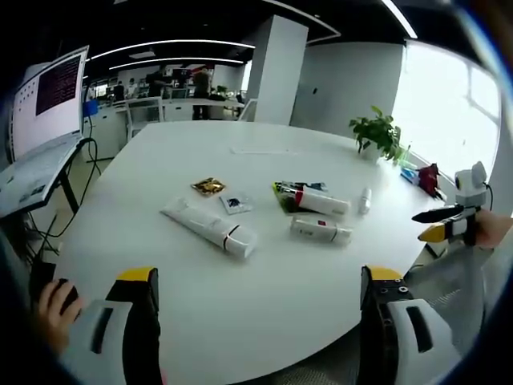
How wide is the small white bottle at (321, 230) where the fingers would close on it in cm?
3.9 cm

